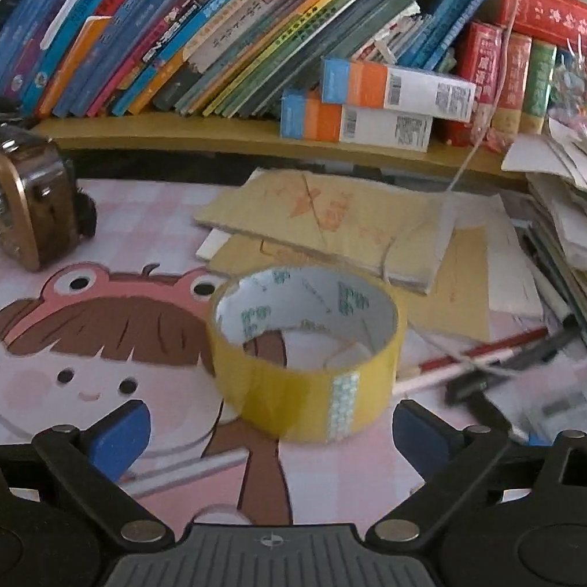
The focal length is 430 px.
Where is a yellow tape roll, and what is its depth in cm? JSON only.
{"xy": [296, 405], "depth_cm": 17.2}
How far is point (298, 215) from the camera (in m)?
0.328
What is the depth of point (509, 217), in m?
0.342
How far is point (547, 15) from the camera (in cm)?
31.7
